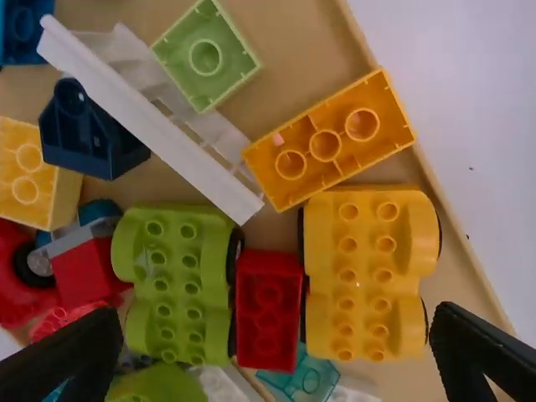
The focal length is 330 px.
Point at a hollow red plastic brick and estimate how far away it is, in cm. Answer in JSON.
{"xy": [269, 275], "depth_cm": 15.6}
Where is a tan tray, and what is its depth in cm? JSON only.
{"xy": [311, 49], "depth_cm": 14.2}
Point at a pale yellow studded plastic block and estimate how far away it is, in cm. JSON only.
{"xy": [39, 193], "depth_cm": 16.1}
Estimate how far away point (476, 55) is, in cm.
13.8
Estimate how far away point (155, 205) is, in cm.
16.8
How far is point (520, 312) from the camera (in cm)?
18.2
